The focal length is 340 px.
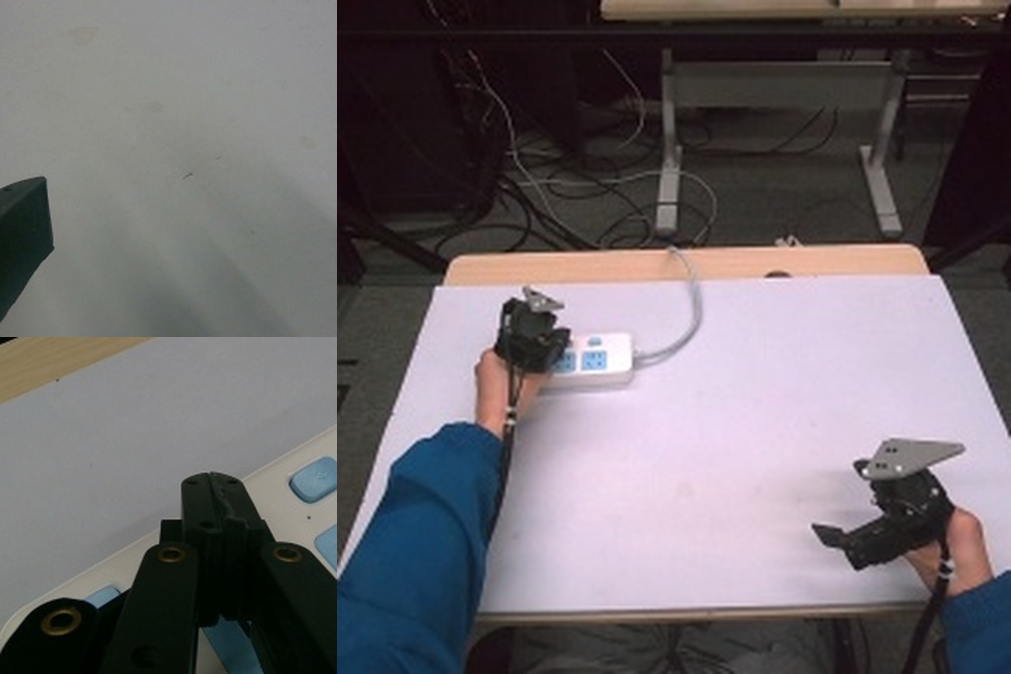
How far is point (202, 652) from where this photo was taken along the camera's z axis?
3.57 inches

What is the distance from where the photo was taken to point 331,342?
7.34 inches

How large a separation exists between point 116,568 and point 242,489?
4.8 centimetres

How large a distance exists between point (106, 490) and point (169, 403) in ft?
0.200

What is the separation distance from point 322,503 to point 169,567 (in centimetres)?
6.6

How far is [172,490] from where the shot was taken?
0.157m

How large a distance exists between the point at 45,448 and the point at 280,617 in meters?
0.156

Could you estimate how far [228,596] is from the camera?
0.081 metres

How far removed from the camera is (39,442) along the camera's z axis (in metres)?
0.187

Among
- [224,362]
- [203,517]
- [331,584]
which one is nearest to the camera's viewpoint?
[331,584]

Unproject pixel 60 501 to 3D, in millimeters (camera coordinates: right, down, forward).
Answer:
(-52, -2, 165)

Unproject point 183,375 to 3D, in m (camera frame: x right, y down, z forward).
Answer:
(0.009, -0.075, 0.194)

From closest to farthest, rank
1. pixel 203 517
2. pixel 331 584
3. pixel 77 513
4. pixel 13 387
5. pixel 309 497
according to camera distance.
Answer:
pixel 331 584 < pixel 203 517 < pixel 309 497 < pixel 77 513 < pixel 13 387

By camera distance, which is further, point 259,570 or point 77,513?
point 77,513

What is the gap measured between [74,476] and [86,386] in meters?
0.065

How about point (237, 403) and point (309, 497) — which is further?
point (237, 403)

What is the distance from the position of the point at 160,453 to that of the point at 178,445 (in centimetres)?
1.0

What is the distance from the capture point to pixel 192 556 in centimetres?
7.2

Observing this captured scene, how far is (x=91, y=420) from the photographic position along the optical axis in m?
0.188

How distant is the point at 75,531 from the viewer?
15.5cm

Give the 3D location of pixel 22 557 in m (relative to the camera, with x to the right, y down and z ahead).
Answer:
(-0.064, 0.023, 0.154)

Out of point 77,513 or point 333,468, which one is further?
point 77,513

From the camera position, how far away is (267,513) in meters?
0.111
